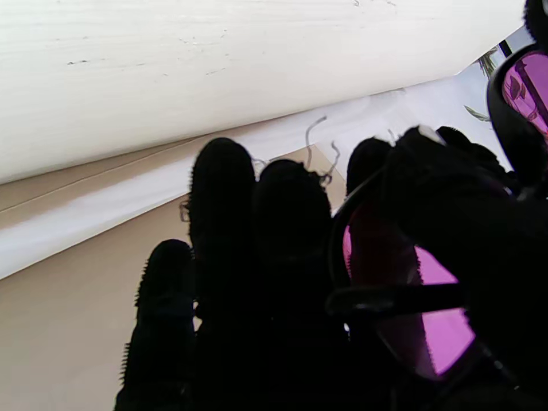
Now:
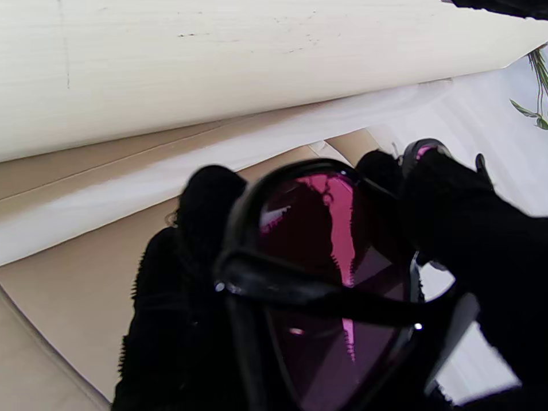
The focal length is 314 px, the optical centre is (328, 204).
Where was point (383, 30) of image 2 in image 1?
[312, 45]
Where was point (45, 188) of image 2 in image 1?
out of view
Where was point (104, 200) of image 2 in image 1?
[16, 244]
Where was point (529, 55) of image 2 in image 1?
[480, 61]
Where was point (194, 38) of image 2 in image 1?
[89, 65]
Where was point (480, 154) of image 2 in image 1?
hidden
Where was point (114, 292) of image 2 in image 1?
[29, 345]
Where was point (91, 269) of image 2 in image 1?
[2, 322]
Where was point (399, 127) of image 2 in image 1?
[352, 140]
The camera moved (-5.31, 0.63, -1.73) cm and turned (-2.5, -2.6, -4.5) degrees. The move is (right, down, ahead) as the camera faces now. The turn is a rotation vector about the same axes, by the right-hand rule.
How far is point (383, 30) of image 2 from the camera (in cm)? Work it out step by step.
Match in image 1: (312, 45)
Lens distortion: small
Corrected for the turn = (312, 45) rotated by (2.5, 2.6, 4.5) degrees = (339, 27)
Parallax in x = 339 - 383 = -44 px
Pixels from centre = 339 - 328 = 11 px
Depth = (focal length * move right - pixels from centre * move ahead) / parallax = (314 * (-5.31) - 11 * (-1.73)) / (-44) = (-1667.34 - (-19.03)) / (-44) = -1648.31 / (-44) = 37.5 cm
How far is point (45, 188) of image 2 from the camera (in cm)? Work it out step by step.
Match in image 1: out of view, so can't triangulate
Depth by eye: about 31.8 cm
